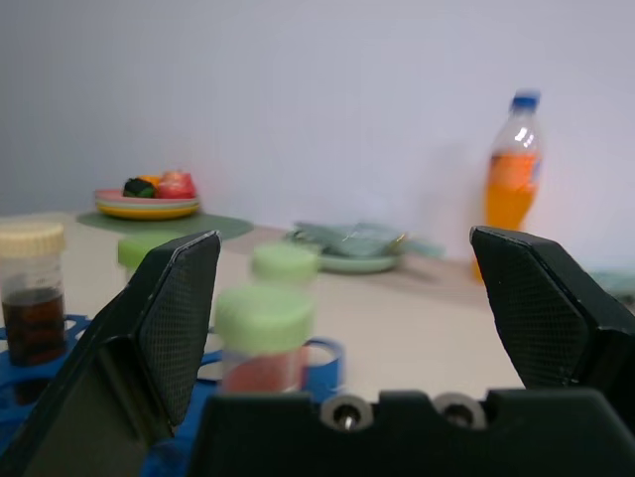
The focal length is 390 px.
From the camera, how far is the surface at (513, 196)? -> Approximately 525 mm.
What's the camera's distance to the surface at (348, 186)? -> Roughly 754 mm from the viewpoint.
What depth does the camera see the surface at (593, 344) at? -> Close to 61 mm.
Between the surface at (348, 186) and the surface at (62, 293), what's the distance? -> Approximately 587 mm.
From this vantage point, how far off is the surface at (62, 293)? -> The depth is 223 mm.
